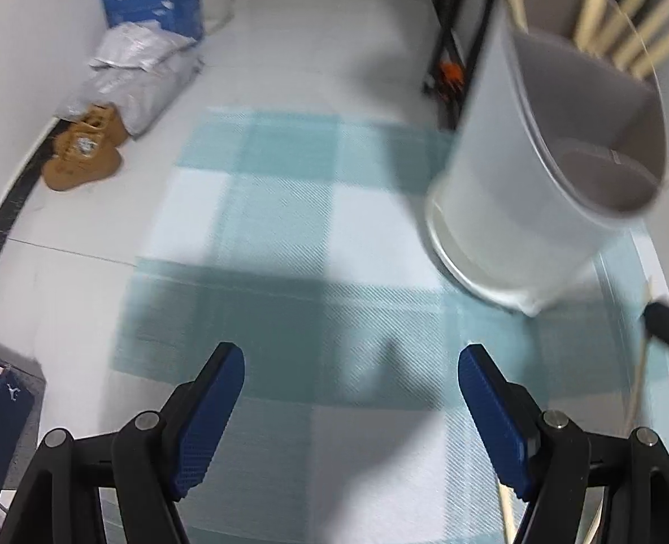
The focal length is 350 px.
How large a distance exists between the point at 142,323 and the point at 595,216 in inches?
9.13

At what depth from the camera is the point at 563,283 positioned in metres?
0.169

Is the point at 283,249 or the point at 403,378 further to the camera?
the point at 283,249

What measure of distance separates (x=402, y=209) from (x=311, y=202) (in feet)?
0.203

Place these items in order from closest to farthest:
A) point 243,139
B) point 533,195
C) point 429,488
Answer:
1. point 533,195
2. point 429,488
3. point 243,139

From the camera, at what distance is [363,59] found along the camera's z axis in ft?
3.549

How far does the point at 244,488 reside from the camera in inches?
5.65

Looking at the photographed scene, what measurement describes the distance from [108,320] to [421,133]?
0.647 meters

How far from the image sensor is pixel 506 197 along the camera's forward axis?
0.138 meters

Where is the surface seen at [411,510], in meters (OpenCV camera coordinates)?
(0.037, 0.122, 0.144)

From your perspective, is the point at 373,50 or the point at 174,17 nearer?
the point at 174,17

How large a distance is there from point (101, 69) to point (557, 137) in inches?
48.38

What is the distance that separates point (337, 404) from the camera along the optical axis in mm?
169

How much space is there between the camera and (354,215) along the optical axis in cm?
22.6

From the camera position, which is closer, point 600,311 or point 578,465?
point 578,465

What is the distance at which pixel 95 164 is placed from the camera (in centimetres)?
68.8

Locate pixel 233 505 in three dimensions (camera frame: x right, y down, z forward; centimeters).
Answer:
(-5.1, 11.5, 13.9)

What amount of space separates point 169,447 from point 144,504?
0.70 inches

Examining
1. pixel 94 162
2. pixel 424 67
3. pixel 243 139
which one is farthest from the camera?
pixel 424 67

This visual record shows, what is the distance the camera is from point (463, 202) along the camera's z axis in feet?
0.565

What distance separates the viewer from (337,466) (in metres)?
0.154

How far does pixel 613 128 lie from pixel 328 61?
113.9cm

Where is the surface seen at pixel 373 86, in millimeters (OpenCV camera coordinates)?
(119, -590, 997)
